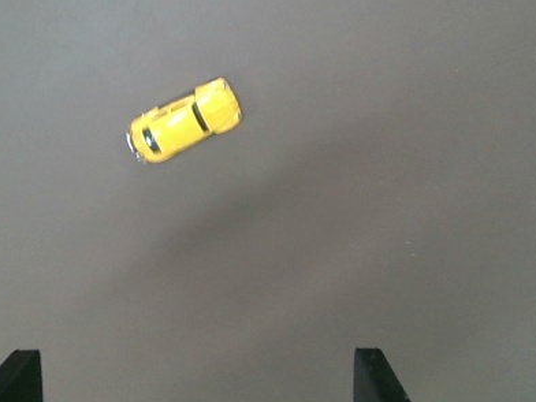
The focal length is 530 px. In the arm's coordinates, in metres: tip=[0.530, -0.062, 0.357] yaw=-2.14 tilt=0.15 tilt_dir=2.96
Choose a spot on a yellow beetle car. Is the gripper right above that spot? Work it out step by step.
Yellow beetle car: at (178, 125)
Spot straight below the gripper: (199, 141)
Offset right in the image ≈ -0.019 m
Offset up in the image ≈ 0.017 m
Image right, in the arm's axes = (cos(yaw), sin(yaw)) = (cos(-2.14), sin(-2.14)) = (-0.539, -0.842)
Image up, in the arm's axes = (-sin(yaw), cos(yaw)) = (0.842, -0.539)
Move = offset right × image right + offset up × image up = -0.019 × (-0.539, -0.842) + 0.017 × (0.842, -0.539) = (0.025, 0.007) m
New position = tip + move = (0.530, -0.062) + (0.025, 0.007) = (0.555, -0.055) m
Length of the move = √(0.025² + 0.007²) = 0.026 m
Lined up (within 0.02 m)? 0.026 ≥ 0.02, so no
